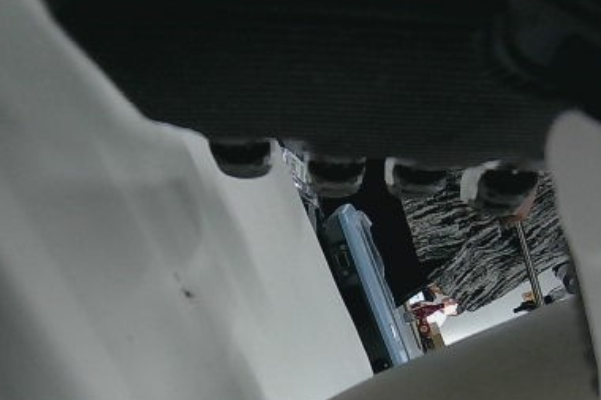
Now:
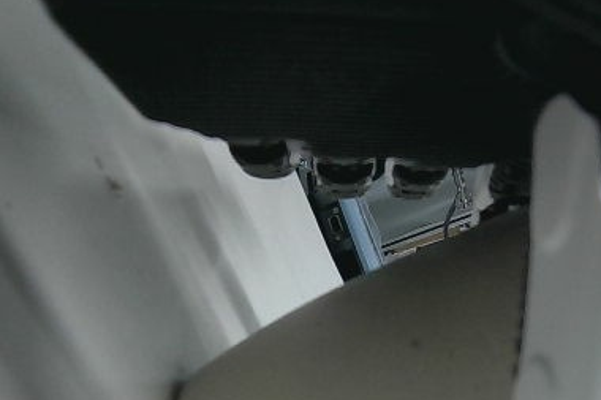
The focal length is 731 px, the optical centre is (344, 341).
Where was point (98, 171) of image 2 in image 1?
[175, 283]
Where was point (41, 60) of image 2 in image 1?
[135, 202]
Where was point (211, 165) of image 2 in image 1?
[248, 245]
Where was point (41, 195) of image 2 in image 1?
[146, 322]
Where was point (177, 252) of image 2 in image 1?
[231, 338]
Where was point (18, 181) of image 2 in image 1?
[131, 315]
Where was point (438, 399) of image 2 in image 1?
out of view
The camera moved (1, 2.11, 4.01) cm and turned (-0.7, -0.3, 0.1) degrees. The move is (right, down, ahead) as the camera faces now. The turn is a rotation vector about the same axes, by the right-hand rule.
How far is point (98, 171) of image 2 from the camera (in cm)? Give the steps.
Same point in image 1: (175, 283)
Lens distortion: small
Corrected for the turn = (175, 283) rotated by (0.7, 0.3, -0.1) degrees = (179, 274)
Disparity in y = 274 − 171 = 103 px
Pixels from centre = 274 − 341 = -67 px
Depth = (focal length × move down − pixels from centre × move ahead) ÷ disparity = (731 × 2.11 − (-67) × 4.01) ÷ 103 = (1542.41 − (-268.67)) ÷ 103 = 1811.08 ÷ 103 = 17.6 cm
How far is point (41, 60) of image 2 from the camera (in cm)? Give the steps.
Same point in image 1: (135, 202)
Lens distortion: small
Corrected for the turn = (135, 202) rotated by (0.7, 0.3, -0.1) degrees = (138, 193)
Disparity in y = 193 − 60 = 133 px
Pixels from centre = 193 − 341 = -148 px
Depth = (focal length × move down − pixels from centre × move ahead) ÷ disparity = (731 × 2.11 − (-148) × 4.01) ÷ 133 = (1542.41 − (-593.48)) ÷ 133 = 2135.89 ÷ 133 = 16.1 cm
